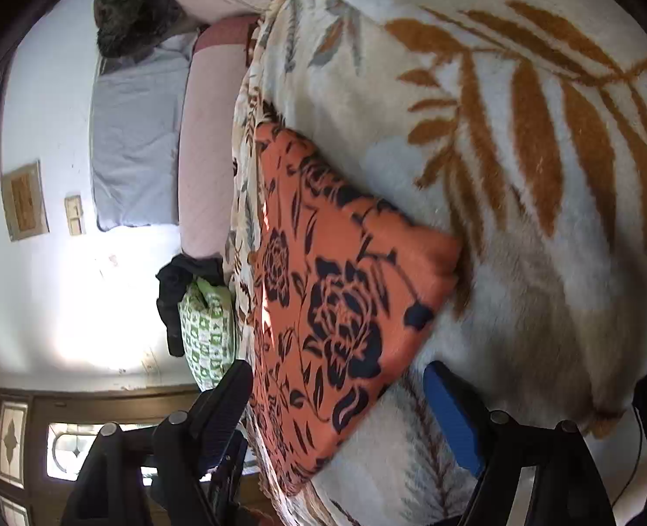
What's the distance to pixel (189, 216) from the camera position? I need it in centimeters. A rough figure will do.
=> 72
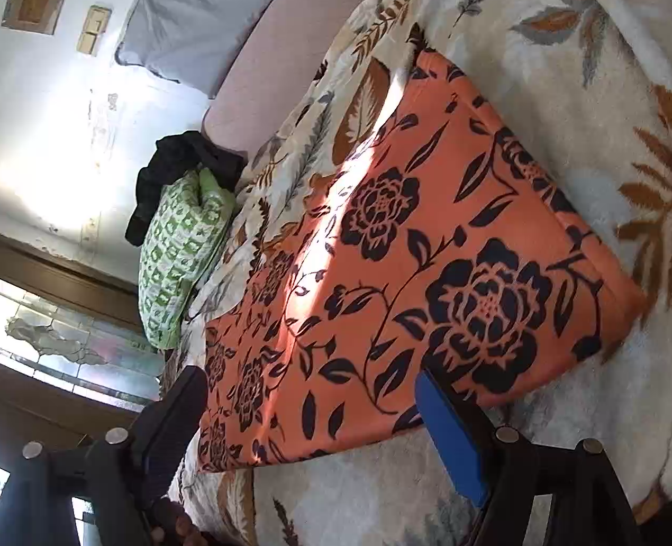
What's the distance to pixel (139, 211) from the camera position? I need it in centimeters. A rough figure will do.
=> 78
